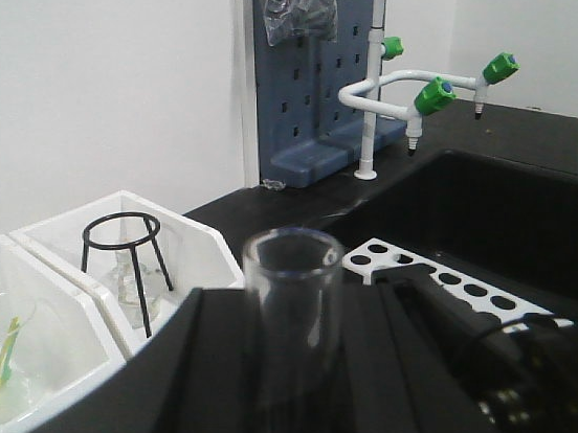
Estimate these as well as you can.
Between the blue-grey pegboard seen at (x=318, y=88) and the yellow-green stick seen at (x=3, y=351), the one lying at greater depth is the blue-grey pegboard.
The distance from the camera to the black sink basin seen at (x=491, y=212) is 111.8cm.
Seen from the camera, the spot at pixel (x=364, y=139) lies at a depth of 98.9cm.
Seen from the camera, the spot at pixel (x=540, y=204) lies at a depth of 104.7cm.
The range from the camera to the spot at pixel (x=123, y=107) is 73.4cm.
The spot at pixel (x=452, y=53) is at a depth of 152.9cm.
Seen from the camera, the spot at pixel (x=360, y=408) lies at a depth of 8.6cm.
